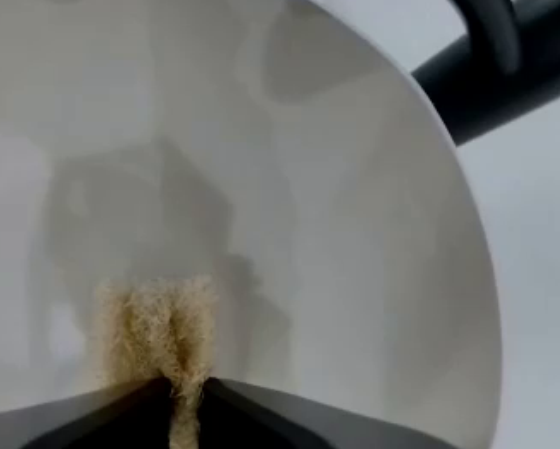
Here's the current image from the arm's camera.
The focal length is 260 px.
distance camera the tan scrubber
Looks like 9.4cm.
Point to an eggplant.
This image doesn't seem to have an eggplant in it.
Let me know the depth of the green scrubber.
This photo doesn't show any green scrubber.
